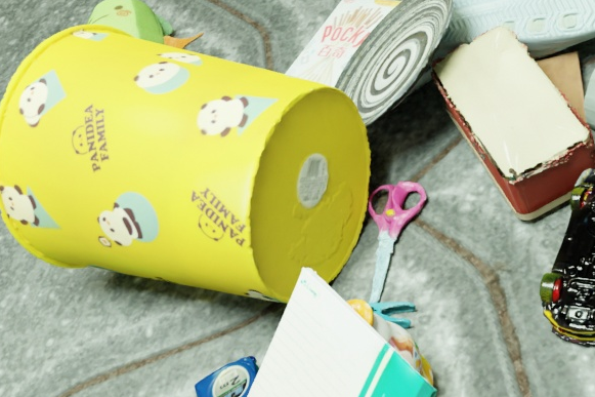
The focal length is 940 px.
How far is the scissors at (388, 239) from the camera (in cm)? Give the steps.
Edges: (420, 184), (367, 299)
Real span parallel to the image plane ≈ 11.2 cm
Apparent span = √((420 − 367)² + (299 − 184)²) = 127 px
Depth = focal length × real span ÷ apparent span = 940 × 11.2 ÷ 127 = 82.9 cm
